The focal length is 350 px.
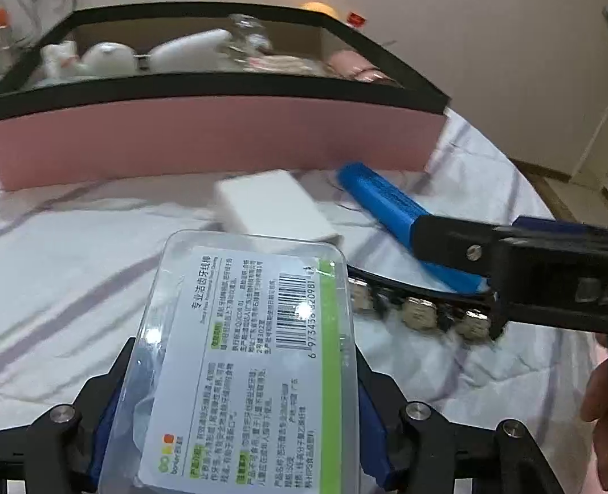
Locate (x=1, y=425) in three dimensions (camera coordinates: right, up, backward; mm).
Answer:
(-97, -61, -72)

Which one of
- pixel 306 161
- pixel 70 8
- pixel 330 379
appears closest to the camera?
pixel 330 379

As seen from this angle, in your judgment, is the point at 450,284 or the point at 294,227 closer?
the point at 294,227

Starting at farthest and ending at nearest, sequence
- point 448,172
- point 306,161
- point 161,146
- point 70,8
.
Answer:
point 70,8 > point 448,172 > point 306,161 > point 161,146

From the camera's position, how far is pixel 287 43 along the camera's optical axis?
34.8 cm

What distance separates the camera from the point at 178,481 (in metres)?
0.060

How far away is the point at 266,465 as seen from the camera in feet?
0.219

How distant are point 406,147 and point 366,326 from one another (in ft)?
0.431

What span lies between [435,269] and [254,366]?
11.9 cm

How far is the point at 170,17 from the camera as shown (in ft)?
0.944

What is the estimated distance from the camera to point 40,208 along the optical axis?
0.139 meters

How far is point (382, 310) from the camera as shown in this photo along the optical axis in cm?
14.7

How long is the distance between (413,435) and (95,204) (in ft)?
0.539

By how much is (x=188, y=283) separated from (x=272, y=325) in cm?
2.6

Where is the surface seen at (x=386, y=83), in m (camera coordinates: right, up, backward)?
(0.064, 0.117, -0.232)

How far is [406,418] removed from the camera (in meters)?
0.077

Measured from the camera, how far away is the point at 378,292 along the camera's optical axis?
14.4cm

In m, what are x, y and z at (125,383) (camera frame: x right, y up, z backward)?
(-0.042, -0.034, -0.073)

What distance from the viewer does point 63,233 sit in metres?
0.133

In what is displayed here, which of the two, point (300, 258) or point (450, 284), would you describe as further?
point (450, 284)

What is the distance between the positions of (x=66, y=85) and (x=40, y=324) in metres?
0.109

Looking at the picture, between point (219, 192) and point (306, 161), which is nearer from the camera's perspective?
point (219, 192)

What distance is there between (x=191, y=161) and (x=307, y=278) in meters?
0.110
